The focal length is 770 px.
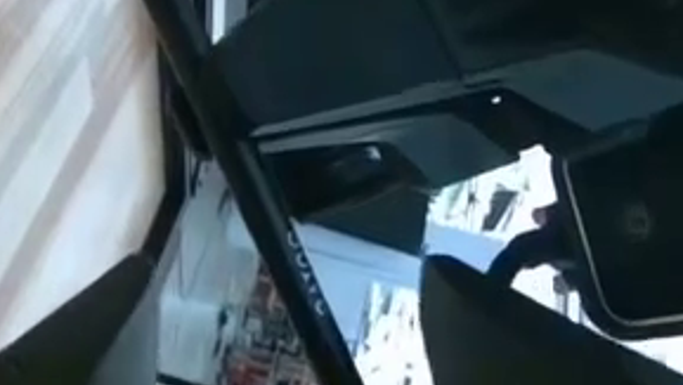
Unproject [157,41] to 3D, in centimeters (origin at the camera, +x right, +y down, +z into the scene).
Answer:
(-12.9, -10.6, 52.2)

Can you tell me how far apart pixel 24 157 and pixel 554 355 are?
32.5cm

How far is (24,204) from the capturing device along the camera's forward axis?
0.37 meters

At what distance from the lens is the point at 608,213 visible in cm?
16.5

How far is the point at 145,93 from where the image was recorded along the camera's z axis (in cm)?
52.8

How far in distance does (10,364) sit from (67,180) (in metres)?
0.37

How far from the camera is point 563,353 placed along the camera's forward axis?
0.256 ft

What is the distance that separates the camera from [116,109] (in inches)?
18.74

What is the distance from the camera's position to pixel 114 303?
8.5 cm

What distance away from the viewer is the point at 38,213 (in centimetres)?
38.8

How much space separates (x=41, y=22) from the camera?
0.33 meters

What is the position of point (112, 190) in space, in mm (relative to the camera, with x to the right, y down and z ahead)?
(-157, -1, 511)

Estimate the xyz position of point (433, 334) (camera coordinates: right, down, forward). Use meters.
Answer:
(0.011, 0.018, 0.102)

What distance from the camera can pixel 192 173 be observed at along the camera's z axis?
0.67 metres
